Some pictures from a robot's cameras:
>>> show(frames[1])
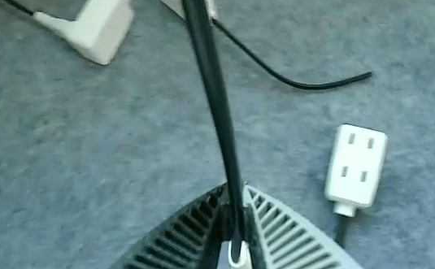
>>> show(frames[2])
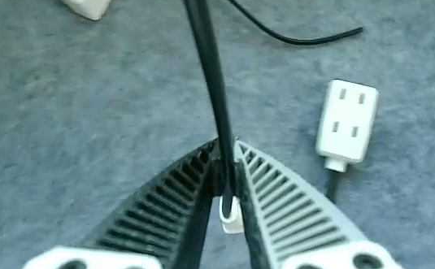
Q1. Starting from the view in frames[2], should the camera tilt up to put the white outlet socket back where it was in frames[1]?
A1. Yes

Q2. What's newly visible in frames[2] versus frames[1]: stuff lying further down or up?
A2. Down

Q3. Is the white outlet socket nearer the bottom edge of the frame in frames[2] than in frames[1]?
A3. No

